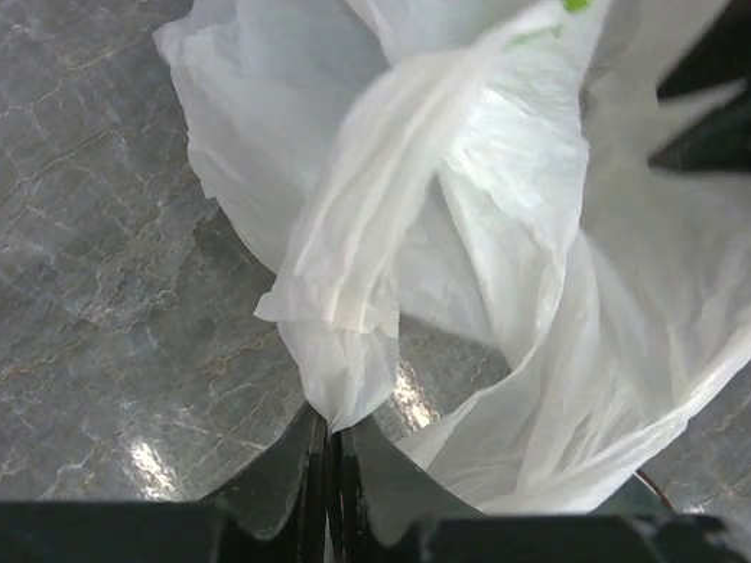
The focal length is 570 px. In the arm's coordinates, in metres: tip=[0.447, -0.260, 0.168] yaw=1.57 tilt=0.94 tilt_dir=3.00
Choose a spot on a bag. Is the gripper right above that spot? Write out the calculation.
Bag: pixel (314, 113)
Going straight down, the gripper lands at: (334, 405)
Offset right in the image ≈ 0.010 m (measured parallel to the ground, though from here the point appears left of the landing spot)
Offset up in the image ≈ 0.128 m
Image right, in the arm's axes = (cos(yaw), sin(yaw)) = (cos(1.57), sin(1.57)) = (0.001, 1.000)
Image up, in the arm's axes = (-sin(yaw), cos(yaw)) = (-1.000, 0.001)
Move = offset right × image right + offset up × image up = 0.010 × (0.001, 1.000) + 0.128 × (-1.000, 0.001) = (-0.128, 0.010) m
Goal = tip + move = (0.447, -0.260) + (-0.128, 0.010) = (0.319, -0.250) m
Distance to move = √((-0.128)² + 0.010²) = 0.128 m
Lined up (within 0.02 m)? 0.128 ≥ 0.02, so no
